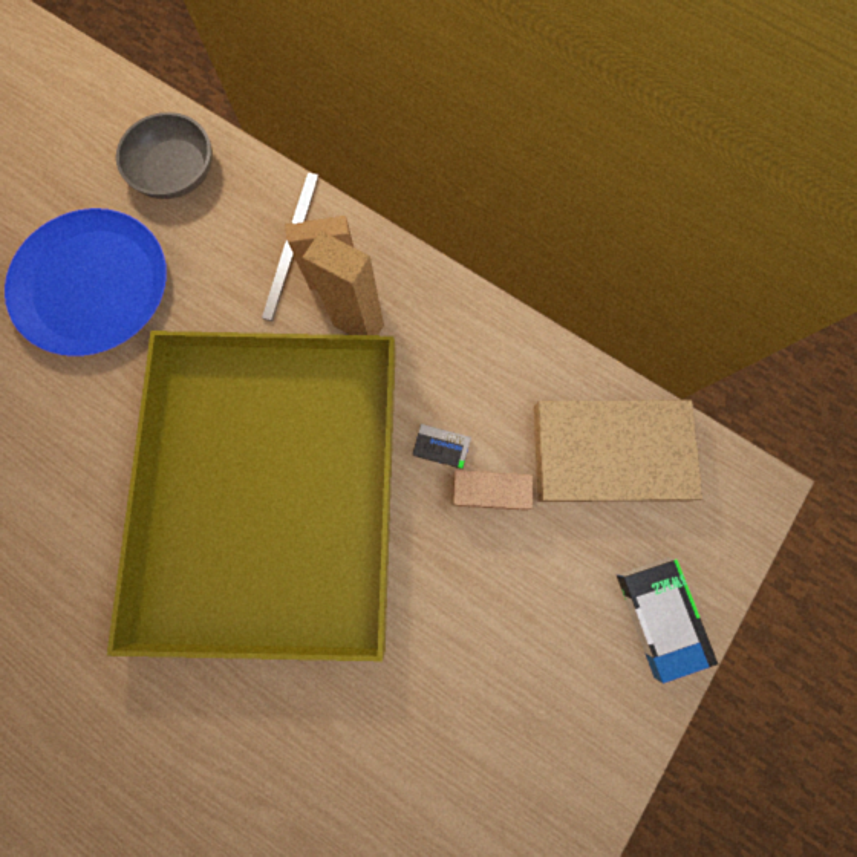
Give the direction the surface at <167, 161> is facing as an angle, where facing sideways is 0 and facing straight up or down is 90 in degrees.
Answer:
90
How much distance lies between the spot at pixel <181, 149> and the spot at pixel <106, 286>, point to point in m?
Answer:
0.199
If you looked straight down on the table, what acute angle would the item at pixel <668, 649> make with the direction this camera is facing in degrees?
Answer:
19
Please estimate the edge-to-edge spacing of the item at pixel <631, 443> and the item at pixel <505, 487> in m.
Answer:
0.011
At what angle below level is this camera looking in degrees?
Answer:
79
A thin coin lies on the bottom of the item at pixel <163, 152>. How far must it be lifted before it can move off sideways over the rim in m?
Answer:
0.023
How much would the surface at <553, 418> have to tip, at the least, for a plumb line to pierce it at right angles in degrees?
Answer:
0
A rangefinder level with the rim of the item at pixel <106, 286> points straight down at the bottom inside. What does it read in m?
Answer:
0.012
